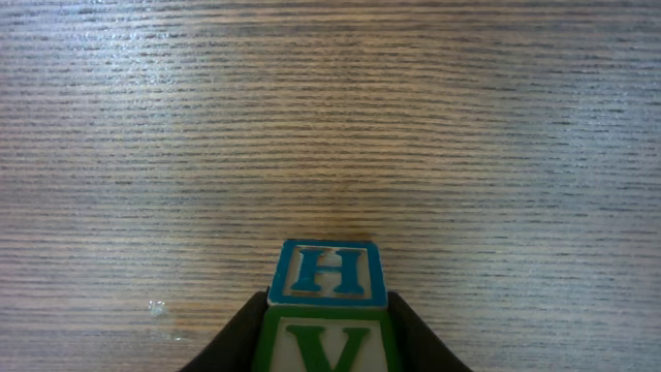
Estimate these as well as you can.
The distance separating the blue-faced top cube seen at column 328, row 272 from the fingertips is 0.012 metres.
